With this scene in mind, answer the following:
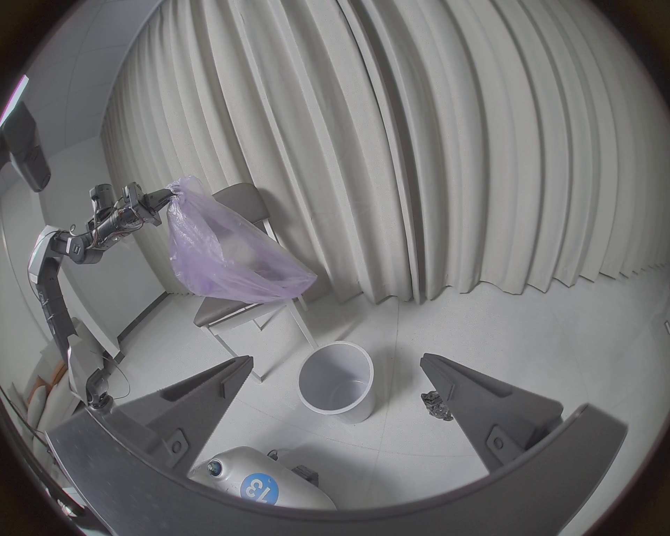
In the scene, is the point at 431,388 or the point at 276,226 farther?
the point at 276,226

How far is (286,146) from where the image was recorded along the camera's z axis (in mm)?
646

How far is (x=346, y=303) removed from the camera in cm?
106.1

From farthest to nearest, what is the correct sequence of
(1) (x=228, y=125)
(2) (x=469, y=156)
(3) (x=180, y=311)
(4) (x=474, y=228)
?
(3) (x=180, y=311)
(1) (x=228, y=125)
(4) (x=474, y=228)
(2) (x=469, y=156)

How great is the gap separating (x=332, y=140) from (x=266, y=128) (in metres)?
0.390

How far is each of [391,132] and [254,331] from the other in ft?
4.115

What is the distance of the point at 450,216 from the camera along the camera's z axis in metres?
0.664

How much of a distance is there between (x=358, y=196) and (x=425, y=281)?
0.498 metres

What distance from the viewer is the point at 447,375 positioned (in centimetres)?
6.7

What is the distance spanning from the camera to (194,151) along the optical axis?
816mm

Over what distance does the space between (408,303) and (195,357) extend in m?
1.418

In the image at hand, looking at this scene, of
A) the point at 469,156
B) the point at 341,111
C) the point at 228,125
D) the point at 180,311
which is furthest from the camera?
the point at 180,311

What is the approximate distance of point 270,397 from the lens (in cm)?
66.2

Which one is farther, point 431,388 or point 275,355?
point 275,355

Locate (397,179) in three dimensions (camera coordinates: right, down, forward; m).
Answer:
(0.228, -0.324, 0.596)

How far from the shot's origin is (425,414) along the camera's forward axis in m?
0.457

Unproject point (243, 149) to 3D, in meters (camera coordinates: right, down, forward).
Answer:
(-0.443, -0.574, 0.715)

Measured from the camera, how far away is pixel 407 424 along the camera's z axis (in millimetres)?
446

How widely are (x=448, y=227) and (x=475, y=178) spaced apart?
23.5cm

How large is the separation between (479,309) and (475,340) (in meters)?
0.184

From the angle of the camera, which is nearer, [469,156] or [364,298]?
[469,156]

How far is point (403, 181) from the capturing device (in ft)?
1.894

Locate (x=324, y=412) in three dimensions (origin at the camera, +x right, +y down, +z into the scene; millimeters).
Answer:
(-26, 354, 373)
